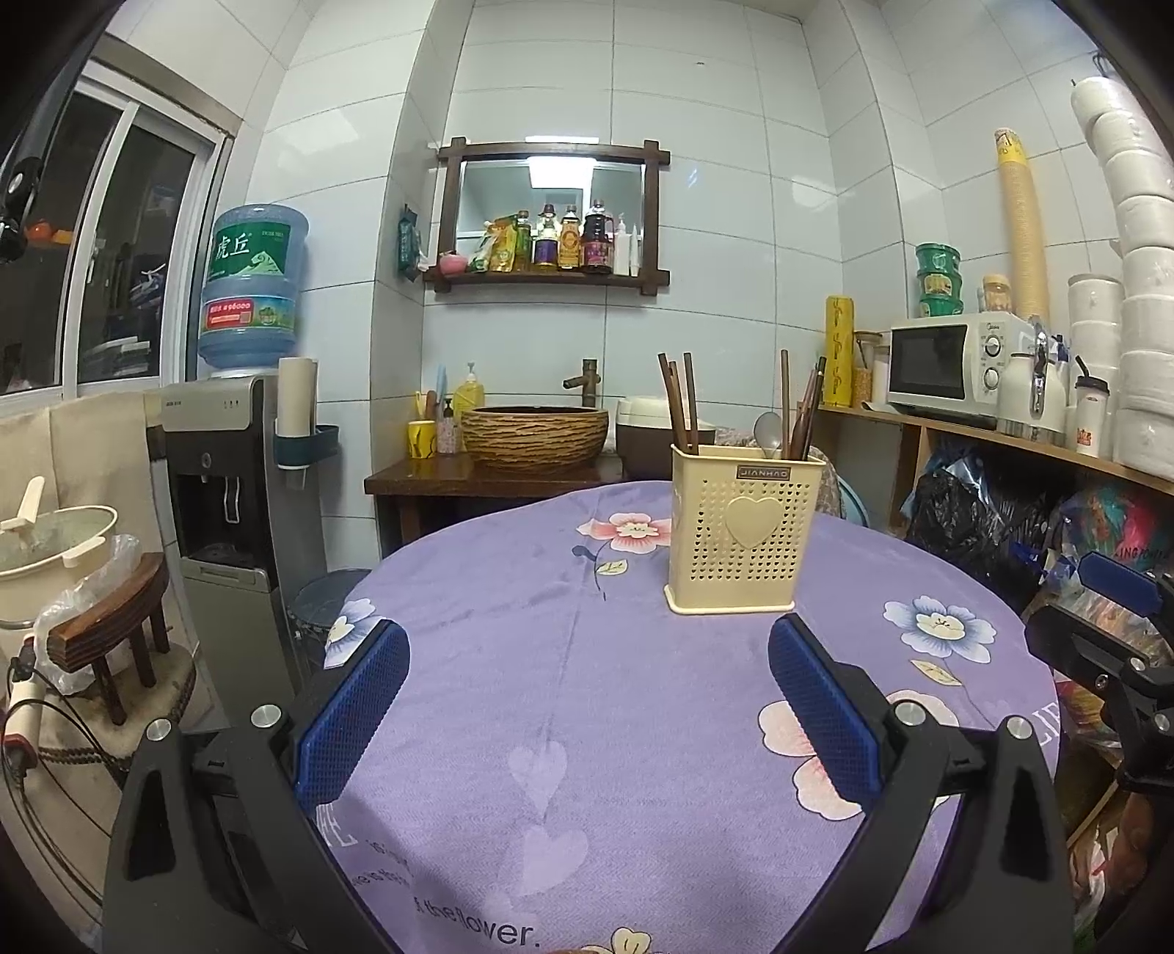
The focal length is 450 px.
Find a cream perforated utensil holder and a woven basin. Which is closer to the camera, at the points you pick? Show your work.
Cream perforated utensil holder: pixel (743, 540), depth ≈ 39.6 cm
Woven basin: pixel (534, 434), depth ≈ 100.0 cm
Comparison: 39.6 < 100.0
Answer: cream perforated utensil holder
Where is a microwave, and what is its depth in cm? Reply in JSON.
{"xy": [954, 362], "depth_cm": 78.0}
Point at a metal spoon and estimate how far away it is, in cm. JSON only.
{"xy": [767, 430], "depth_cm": 43.3}
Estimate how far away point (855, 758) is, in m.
0.061
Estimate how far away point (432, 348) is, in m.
1.342
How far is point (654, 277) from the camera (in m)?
1.280
